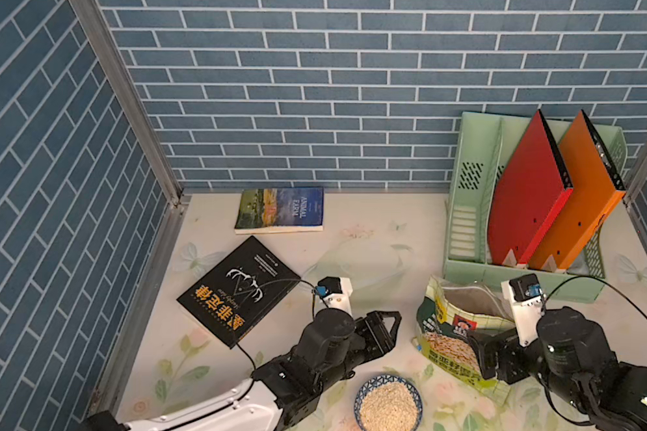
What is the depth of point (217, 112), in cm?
108.8
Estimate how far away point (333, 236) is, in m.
1.140
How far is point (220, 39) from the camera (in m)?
0.948
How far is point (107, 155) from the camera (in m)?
0.990
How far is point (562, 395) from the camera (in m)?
0.584
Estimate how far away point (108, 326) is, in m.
0.983
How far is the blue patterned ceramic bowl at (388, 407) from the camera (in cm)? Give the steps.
Opposite edges: (354, 407), (421, 407)
Physical span ≈ 11.7 cm
Apparent span = 421 - 354 = 67 px
Focal length ≈ 480 px
Distance from the camera = focal length · physical span / apparent span = 480 · 11.7 / 67 = 83.8 cm
